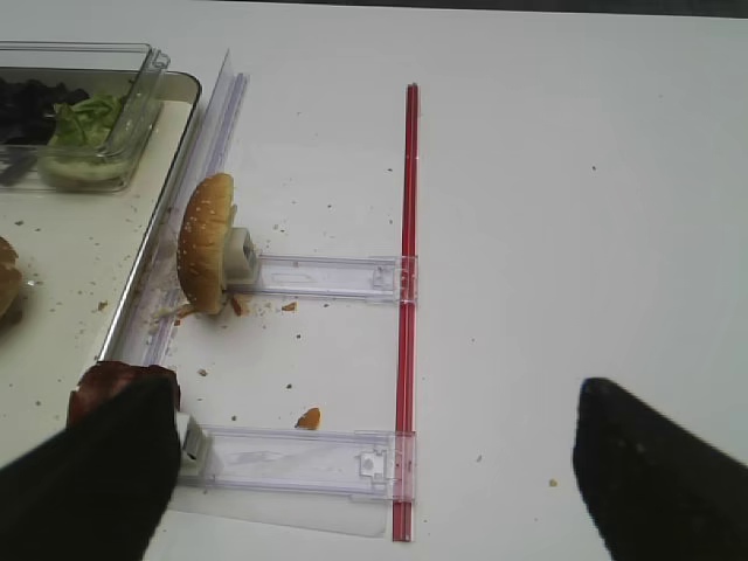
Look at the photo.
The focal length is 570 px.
Q: Of the plain sesame bun at (208, 213) or the unpatched bun at (12, 277), which would a right-moving sweep hit last?
A: the plain sesame bun
Q: If the arm must stay on the far side of the unpatched bun at (12, 277) from the plain sesame bun at (208, 213), which side of the unpatched bun at (12, 277) should it be on, left or right?
A: left
